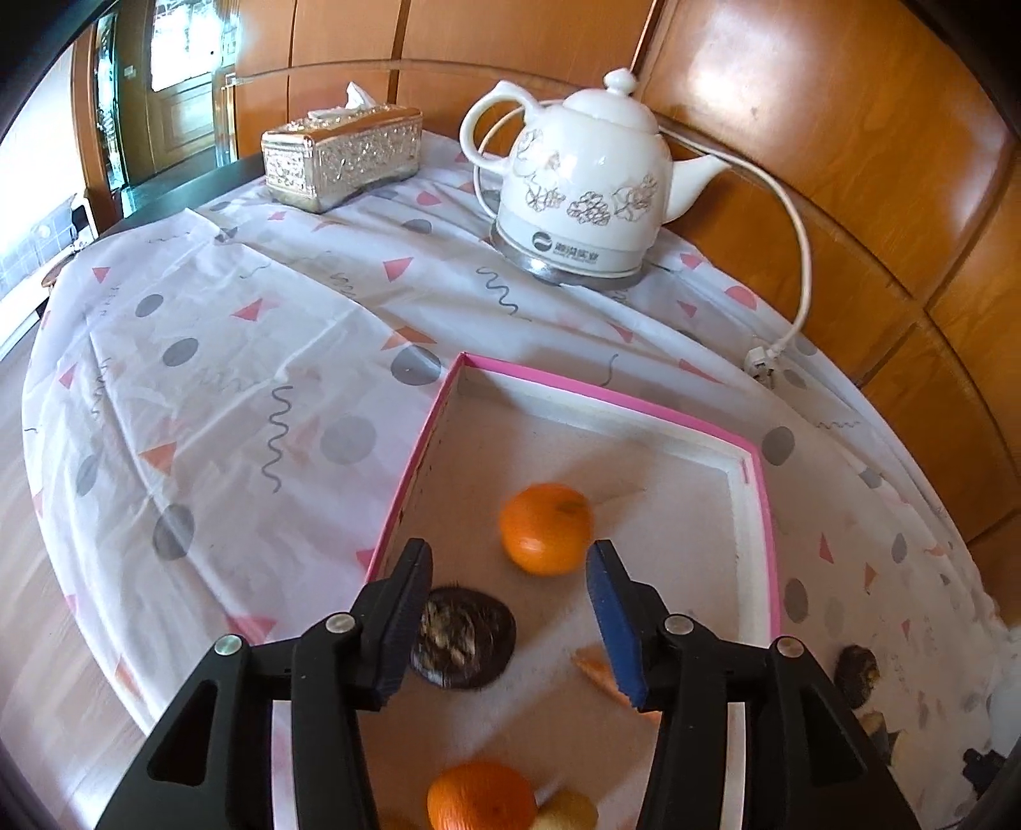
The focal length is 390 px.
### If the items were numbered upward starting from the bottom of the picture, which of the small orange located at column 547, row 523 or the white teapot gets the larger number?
the white teapot

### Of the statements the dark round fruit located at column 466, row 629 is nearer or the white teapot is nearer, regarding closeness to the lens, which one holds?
the dark round fruit is nearer

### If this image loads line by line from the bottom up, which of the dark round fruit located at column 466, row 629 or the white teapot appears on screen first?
the dark round fruit

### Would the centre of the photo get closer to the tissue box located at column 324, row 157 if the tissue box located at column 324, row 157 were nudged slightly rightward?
yes

